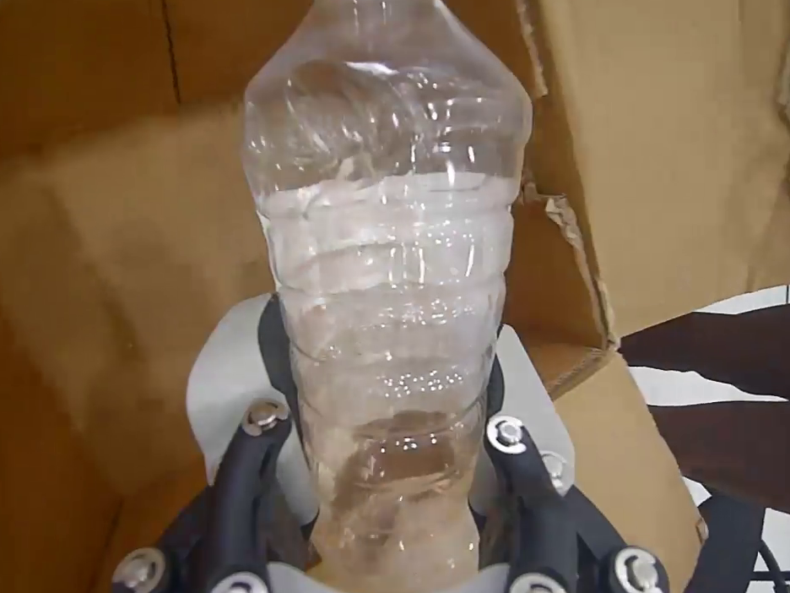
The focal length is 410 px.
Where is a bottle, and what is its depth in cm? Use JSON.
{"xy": [386, 128], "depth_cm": 7.8}
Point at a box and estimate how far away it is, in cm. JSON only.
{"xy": [67, 48], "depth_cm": 15.9}
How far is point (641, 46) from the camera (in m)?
0.189
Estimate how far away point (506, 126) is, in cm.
8.4
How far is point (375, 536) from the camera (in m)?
0.111
